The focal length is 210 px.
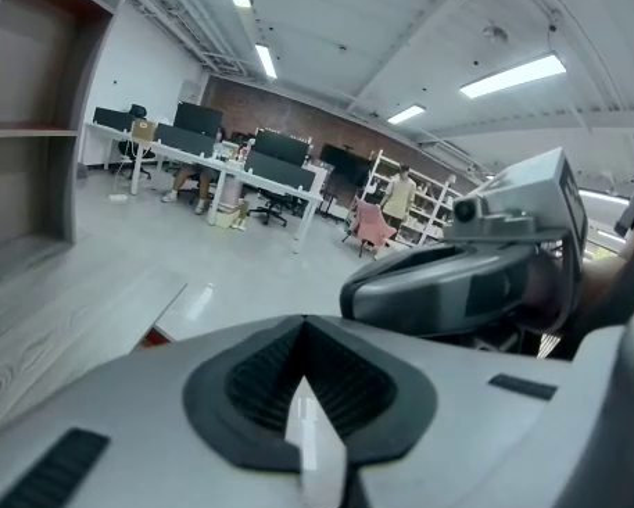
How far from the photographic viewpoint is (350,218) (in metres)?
4.86

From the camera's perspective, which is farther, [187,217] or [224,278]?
[187,217]

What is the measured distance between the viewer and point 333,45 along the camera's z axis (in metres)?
2.06

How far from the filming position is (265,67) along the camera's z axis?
2607 millimetres

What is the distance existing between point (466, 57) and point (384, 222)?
8.006 ft

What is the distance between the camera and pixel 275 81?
356.1 cm

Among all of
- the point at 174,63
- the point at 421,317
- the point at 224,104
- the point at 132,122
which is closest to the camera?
the point at 421,317

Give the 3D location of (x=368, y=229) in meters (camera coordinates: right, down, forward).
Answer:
(0.811, -0.370, 3.260)

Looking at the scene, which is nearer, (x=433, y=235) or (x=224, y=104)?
(x=224, y=104)

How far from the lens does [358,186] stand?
470.1 centimetres

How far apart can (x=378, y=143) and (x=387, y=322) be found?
5186mm

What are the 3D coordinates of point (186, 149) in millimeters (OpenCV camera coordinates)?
(-1489, -1151, 1929)

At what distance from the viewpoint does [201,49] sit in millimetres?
2509

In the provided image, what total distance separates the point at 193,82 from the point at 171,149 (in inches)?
123.12

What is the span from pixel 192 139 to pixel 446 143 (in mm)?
4949

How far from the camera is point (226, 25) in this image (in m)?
1.86

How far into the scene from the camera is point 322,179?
7.466ft

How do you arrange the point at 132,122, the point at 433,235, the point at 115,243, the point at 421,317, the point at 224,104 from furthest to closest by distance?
the point at 433,235 > the point at 224,104 > the point at 132,122 > the point at 115,243 > the point at 421,317

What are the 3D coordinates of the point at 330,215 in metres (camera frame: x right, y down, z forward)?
(0.341, -0.912, 4.990)

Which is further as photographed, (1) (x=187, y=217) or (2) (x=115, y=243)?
(1) (x=187, y=217)

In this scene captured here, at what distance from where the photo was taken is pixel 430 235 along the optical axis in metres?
5.08

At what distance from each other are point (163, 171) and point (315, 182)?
3124mm

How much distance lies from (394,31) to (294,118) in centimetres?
295.3
